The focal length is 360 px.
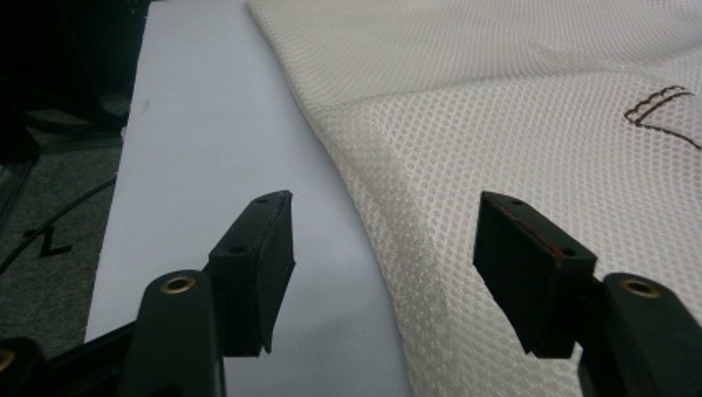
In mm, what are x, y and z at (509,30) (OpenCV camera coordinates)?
(132, -141, 298)

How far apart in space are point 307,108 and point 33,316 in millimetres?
1022

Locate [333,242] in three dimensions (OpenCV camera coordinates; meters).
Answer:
(-0.007, 0.018, 0.146)

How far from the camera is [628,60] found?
27.4 cm

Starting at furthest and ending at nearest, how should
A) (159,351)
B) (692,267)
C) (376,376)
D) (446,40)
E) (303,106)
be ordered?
(446,40) > (303,106) > (692,267) > (376,376) > (159,351)

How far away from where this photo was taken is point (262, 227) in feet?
0.260

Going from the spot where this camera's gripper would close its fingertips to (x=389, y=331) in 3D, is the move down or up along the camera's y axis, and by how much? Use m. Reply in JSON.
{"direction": "down", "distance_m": 0.038}

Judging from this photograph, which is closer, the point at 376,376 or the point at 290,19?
the point at 376,376

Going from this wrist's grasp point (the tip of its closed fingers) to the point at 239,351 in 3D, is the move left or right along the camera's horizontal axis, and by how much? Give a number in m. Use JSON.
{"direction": "left", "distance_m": 0.032}

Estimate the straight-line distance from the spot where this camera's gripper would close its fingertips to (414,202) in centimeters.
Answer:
4.0

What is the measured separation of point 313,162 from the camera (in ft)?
0.585

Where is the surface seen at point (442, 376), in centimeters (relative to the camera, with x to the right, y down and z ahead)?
(2.9, 5.5, 11.1)

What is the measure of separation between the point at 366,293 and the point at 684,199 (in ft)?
0.537

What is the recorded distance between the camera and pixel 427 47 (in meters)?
0.277

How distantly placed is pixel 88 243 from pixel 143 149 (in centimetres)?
102.4

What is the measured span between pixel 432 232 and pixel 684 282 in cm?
10.0

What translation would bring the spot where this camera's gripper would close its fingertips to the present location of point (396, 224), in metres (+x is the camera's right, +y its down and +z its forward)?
(0.009, 0.003, 0.034)

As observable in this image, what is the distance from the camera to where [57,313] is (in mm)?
851

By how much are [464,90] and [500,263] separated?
12.8 centimetres

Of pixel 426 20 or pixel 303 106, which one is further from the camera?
pixel 426 20

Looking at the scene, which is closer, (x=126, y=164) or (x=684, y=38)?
(x=126, y=164)

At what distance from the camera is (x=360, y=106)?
0.585 feet

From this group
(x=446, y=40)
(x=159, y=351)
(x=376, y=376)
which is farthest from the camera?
(x=446, y=40)

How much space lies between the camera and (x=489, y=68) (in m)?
0.257

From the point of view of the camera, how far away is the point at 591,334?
0.066 m

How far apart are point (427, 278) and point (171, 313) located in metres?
0.089

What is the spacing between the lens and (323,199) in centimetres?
16.2
